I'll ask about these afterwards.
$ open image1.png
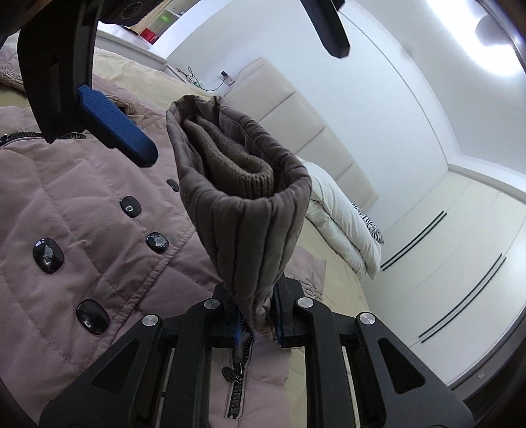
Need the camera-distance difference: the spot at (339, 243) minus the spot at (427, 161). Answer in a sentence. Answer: That's about -0.65 meters.
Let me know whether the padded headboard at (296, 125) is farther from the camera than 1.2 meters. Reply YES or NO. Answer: YES
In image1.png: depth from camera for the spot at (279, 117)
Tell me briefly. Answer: Maybe 1.82 meters.
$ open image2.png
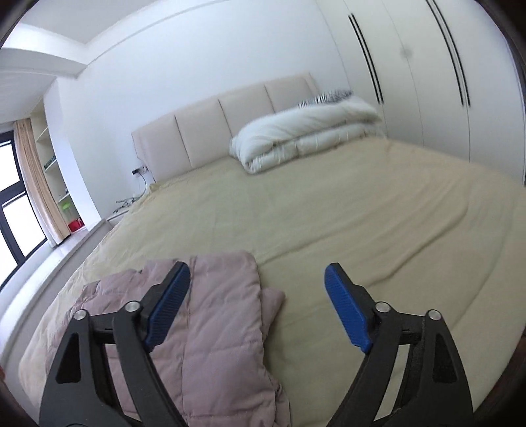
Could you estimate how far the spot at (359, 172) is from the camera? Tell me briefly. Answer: 0.64 meters or so.
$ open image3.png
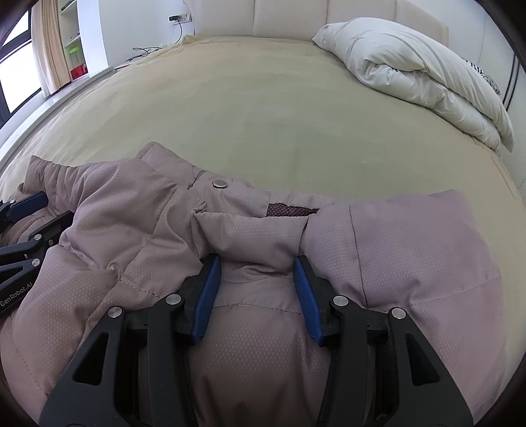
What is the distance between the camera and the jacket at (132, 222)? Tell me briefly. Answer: About 0.12 meters.
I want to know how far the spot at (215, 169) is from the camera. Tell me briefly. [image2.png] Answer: Looks like 1.51 meters.
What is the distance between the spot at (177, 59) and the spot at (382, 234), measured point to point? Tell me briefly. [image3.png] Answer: Roughly 0.88 meters.
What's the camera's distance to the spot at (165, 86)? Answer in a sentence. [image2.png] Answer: The spot at (165, 86) sits about 1.74 meters away.
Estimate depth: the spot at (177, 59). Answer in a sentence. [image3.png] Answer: I'd say 0.58 meters.
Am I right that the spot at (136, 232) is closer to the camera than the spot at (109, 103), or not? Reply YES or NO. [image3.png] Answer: YES
